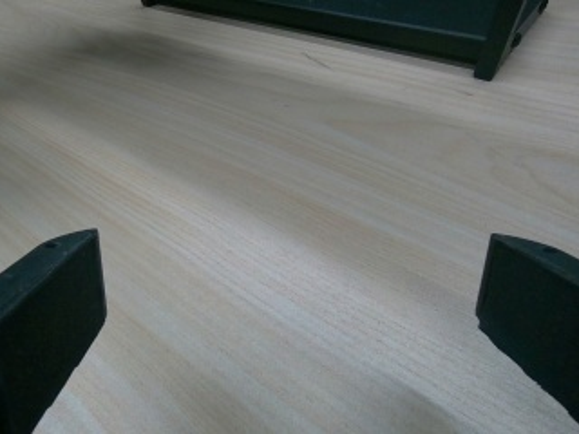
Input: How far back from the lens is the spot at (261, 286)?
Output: 14.1 cm
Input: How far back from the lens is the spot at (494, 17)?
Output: 20.7 cm
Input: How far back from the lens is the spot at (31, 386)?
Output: 5.8 cm
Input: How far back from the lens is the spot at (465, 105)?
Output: 21.0 cm
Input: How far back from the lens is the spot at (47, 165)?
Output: 19.4 cm
